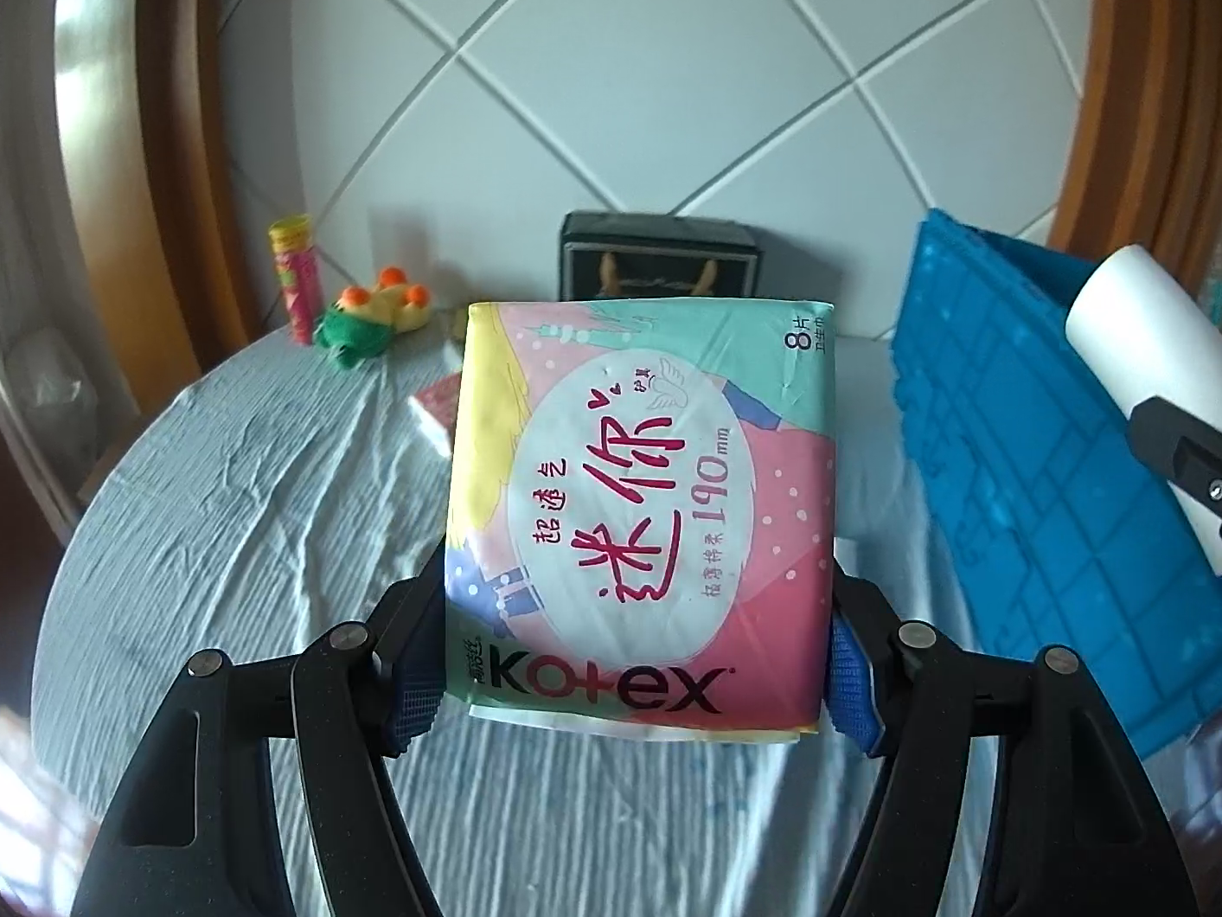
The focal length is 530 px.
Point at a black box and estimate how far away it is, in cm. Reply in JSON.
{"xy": [612, 255], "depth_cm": 69.3}
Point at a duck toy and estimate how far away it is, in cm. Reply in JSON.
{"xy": [358, 325], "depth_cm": 68.7}
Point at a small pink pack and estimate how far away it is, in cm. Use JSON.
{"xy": [646, 454], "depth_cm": 8.3}
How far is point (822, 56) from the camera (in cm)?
63.9
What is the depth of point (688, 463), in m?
0.082
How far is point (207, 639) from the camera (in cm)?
34.1
